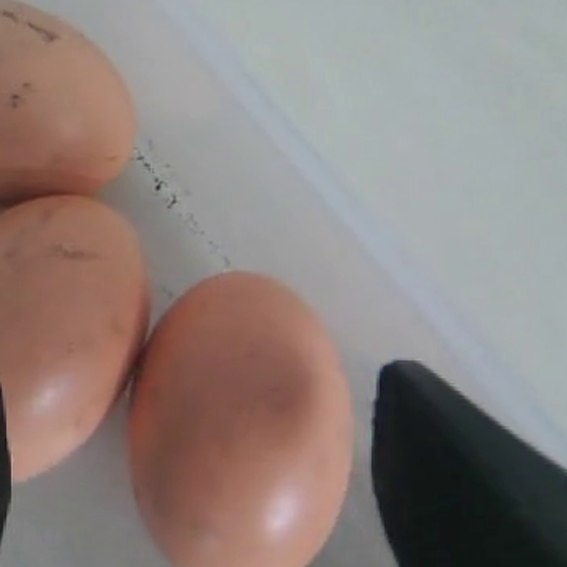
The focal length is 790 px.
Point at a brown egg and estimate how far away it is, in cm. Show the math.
Location: (239, 428)
Edges: (128, 434), (351, 434)
Apparent size = 351 - 128 = 223 px
True size ≈ 4.1 cm
Distance = focal length · true size / apparent size = 790 · 4.1 / 223 = 14.5 cm
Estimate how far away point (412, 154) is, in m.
0.217
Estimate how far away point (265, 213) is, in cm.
20.5
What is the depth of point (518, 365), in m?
0.202
